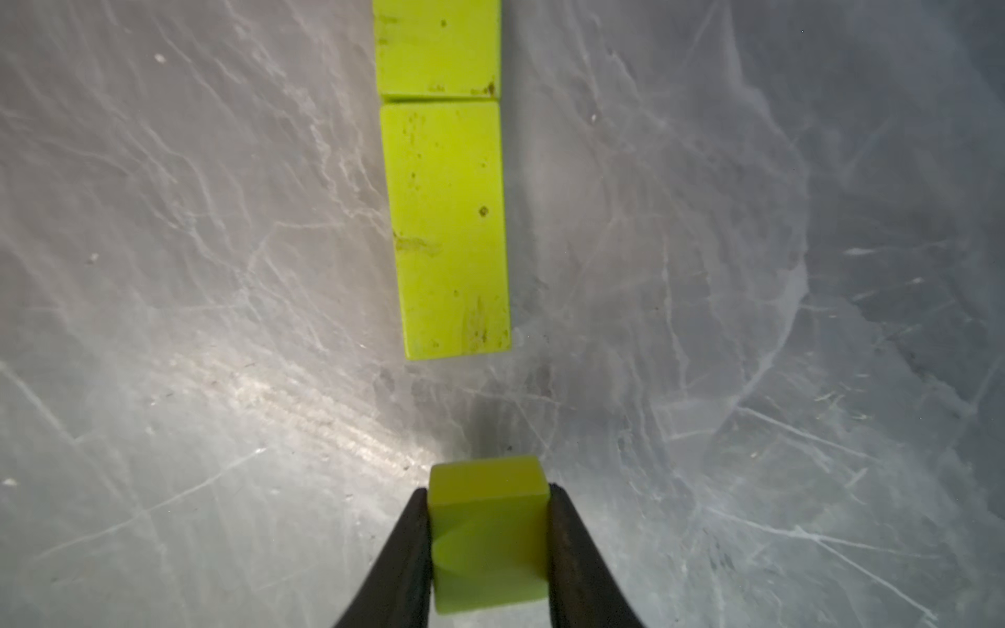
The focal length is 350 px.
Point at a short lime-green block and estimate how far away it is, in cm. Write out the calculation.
Pixel: (487, 500)
Opposite edges: (432, 538), (546, 530)
Apparent size = √((546 - 432)² + (538 - 530)²) = 114 px
Actual size ≈ 2.7 cm
Depth = focal length · actual size / apparent size = 350 · 2.7 / 114 = 8.3 cm
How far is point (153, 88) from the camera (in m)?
0.091
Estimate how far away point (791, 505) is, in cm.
14.0
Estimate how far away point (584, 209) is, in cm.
10.9
